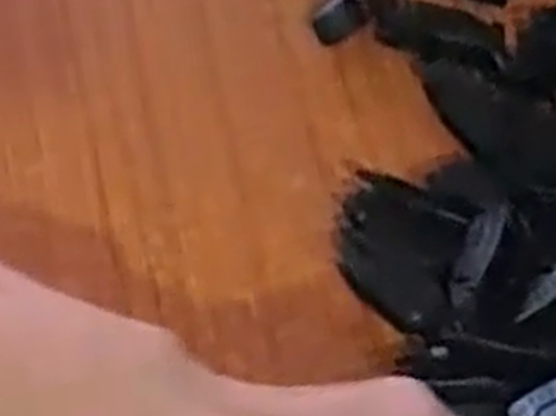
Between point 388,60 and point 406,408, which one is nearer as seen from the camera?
point 406,408

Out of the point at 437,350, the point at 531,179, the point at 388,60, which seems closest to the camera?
the point at 437,350

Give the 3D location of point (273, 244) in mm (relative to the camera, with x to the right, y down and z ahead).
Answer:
(-2, 13, 425)

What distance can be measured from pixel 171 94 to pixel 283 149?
48 millimetres

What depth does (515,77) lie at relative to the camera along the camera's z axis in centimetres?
45.9

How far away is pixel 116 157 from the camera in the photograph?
437mm

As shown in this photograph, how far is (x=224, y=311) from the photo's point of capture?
1.341 feet

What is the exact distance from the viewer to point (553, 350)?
0.384 m

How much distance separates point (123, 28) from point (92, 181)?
0.231 ft

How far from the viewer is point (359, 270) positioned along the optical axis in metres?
0.420

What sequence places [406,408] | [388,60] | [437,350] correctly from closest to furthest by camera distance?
[406,408]
[437,350]
[388,60]

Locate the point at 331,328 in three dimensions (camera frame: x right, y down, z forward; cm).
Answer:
(1.9, 4.2, 41.1)

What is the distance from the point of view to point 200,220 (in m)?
0.426

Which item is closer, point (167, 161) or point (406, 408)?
point (406, 408)

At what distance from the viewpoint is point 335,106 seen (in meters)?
0.454

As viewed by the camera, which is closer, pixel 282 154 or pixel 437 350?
pixel 437 350

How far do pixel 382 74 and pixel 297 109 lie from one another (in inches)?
1.70

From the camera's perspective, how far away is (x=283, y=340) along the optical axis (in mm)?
407

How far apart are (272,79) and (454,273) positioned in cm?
11.0

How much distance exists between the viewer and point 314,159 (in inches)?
17.46

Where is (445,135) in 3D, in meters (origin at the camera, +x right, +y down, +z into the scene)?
(0.067, -0.029, 0.470)

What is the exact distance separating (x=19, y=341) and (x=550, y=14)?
11.08 inches

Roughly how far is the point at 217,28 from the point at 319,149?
0.221 feet
